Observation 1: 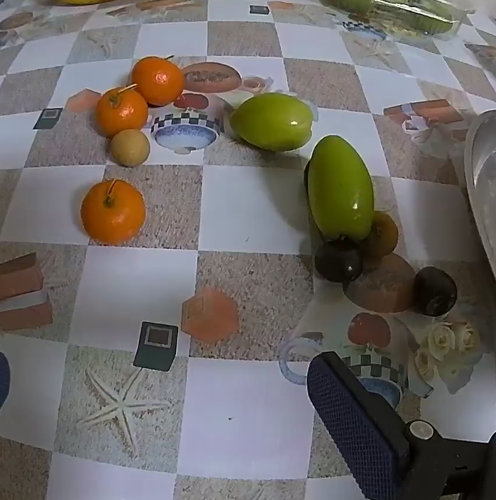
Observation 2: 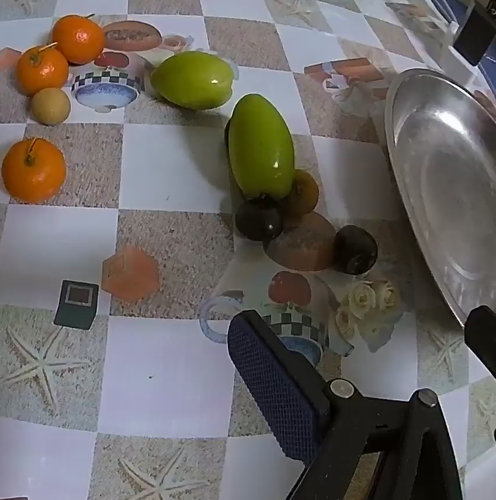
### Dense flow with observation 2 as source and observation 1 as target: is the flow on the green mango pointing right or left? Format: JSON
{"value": "right"}

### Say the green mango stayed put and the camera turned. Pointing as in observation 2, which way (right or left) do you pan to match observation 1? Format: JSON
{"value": "left"}

